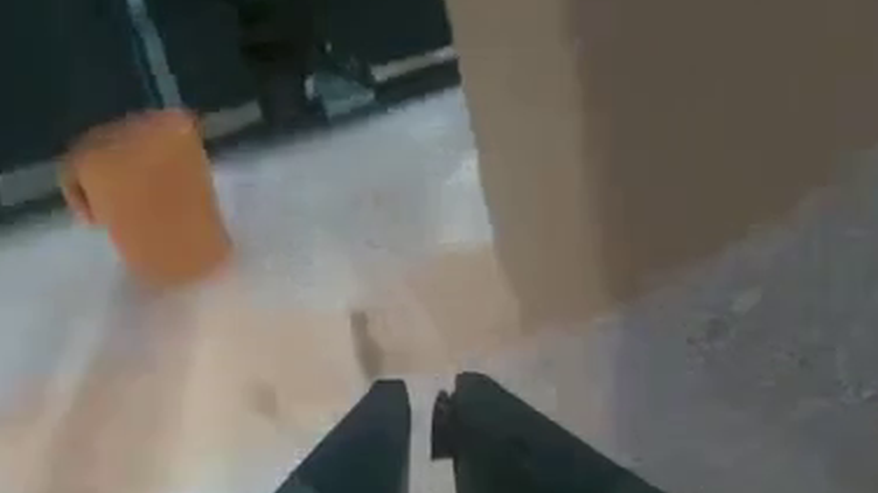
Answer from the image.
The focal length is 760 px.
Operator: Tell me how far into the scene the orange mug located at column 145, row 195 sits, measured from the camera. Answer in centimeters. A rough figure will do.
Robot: 49cm
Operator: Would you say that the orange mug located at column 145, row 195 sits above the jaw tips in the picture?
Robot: yes
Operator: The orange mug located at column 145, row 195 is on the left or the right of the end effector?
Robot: left
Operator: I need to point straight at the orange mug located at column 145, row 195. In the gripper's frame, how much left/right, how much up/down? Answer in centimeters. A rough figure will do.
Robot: 15cm left and 7cm down
